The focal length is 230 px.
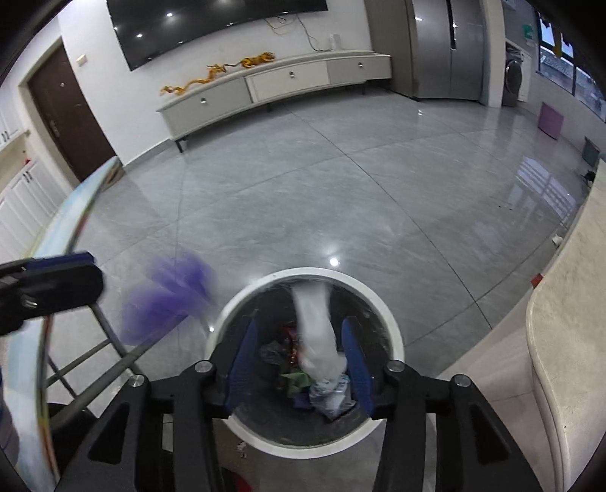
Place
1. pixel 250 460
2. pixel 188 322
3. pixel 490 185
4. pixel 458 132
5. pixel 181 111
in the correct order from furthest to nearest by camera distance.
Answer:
pixel 181 111
pixel 458 132
pixel 490 185
pixel 188 322
pixel 250 460

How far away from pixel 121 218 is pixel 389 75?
2305 mm

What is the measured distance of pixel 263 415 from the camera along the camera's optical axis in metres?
0.285

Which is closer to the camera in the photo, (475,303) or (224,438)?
(224,438)

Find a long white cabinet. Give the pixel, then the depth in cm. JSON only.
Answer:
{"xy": [273, 83], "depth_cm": 128.5}

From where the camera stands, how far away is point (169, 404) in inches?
2.43

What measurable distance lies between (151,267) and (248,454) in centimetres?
74.2

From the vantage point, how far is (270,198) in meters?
0.868

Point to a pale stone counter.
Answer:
(567,341)

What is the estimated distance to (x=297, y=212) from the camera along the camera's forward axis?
0.794 m

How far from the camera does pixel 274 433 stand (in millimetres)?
236

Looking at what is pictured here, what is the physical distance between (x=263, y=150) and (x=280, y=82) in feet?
2.308

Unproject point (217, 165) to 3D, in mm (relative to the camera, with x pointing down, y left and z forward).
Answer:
(-535, 445, 1143)

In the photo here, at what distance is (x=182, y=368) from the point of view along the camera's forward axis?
53.4 cm

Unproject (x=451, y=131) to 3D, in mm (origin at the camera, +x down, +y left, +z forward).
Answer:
(-805, -934, 1026)

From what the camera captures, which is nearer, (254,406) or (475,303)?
(254,406)

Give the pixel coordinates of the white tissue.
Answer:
[316,329]

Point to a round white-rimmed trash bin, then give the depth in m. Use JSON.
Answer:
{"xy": [389, 333], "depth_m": 0.259}

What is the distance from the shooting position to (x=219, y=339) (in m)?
0.294

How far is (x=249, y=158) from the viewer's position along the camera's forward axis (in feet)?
3.658

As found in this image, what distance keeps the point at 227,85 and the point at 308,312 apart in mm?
1624
